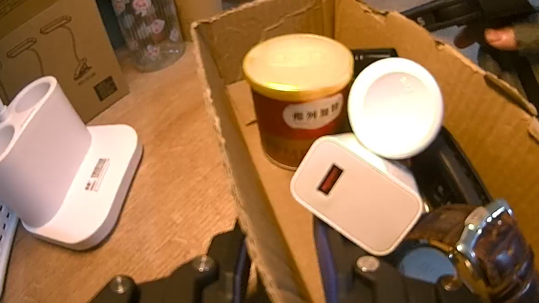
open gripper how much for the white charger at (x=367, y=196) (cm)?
3.1 cm
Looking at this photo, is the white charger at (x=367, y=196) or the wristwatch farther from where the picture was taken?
the white charger
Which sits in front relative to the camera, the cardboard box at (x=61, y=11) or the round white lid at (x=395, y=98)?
the round white lid
